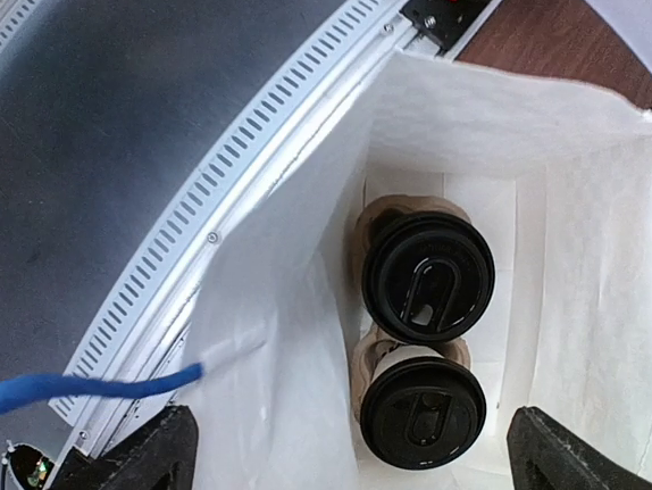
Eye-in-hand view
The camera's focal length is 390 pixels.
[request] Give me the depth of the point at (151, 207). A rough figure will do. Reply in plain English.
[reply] Its depth is about 13 inches.
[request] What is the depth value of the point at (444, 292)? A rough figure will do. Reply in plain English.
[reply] The camera is 9 inches from the point at (444, 292).
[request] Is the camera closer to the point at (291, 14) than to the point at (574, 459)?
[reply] nope
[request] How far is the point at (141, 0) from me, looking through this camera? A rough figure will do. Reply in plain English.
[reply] I'd say 13 inches.
